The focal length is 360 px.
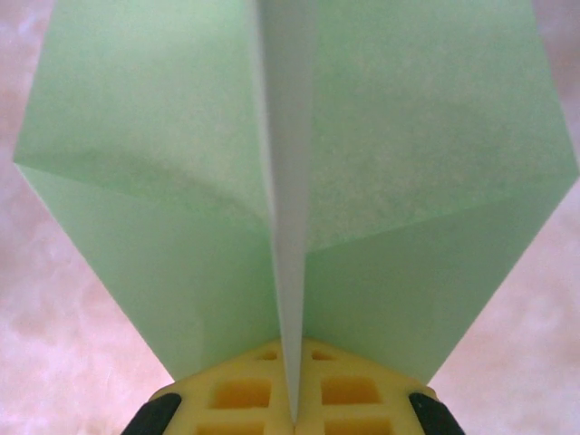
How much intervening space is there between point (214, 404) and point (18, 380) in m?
0.231

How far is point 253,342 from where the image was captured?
8.4 cm

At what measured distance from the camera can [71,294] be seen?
210 millimetres

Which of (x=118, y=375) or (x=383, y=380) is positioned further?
(x=118, y=375)

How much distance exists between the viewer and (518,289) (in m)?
0.164

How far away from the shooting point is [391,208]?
69 millimetres

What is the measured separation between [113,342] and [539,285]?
226mm

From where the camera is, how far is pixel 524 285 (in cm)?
16.3

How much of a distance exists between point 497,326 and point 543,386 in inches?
1.34

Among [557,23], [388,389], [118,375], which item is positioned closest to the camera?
[388,389]

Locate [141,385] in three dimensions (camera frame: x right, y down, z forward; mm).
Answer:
(-86, 95, 204)

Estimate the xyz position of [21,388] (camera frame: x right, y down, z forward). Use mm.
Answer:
(-168, 104, 221)

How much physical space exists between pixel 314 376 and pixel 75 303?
193mm

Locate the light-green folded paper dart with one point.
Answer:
(164,181)

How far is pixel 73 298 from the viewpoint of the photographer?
0.688ft

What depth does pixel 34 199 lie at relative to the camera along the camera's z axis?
21.1 cm

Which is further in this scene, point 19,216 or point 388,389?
point 19,216

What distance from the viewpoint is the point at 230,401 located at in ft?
0.230
